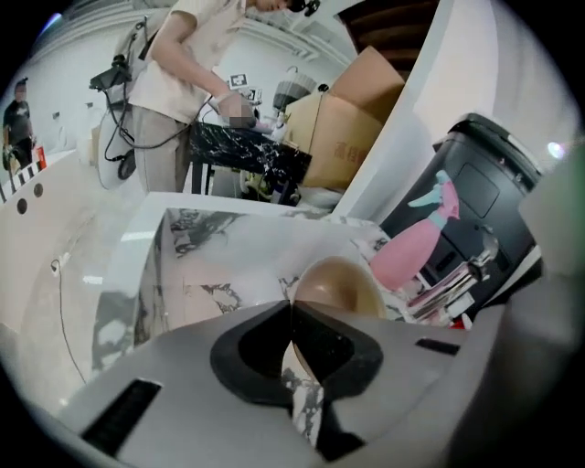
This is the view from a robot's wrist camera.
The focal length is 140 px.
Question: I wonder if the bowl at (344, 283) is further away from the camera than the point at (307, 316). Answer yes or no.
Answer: Yes.

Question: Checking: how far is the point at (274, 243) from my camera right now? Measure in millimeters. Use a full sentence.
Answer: The range from the camera to the point at (274, 243) is 205 millimeters.

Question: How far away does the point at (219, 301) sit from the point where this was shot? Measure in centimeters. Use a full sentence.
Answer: Relative to the camera, the point at (219, 301) sits at a depth of 21.5 centimeters.

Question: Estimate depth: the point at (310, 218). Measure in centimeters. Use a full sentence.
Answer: The estimated depth of the point at (310, 218) from the camera is 20.4 centimeters.

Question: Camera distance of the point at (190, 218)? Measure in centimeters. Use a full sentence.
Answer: Looking through the camera, the point at (190, 218) is about 12.8 centimeters away.

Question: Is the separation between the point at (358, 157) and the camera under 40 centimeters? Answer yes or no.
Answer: No.

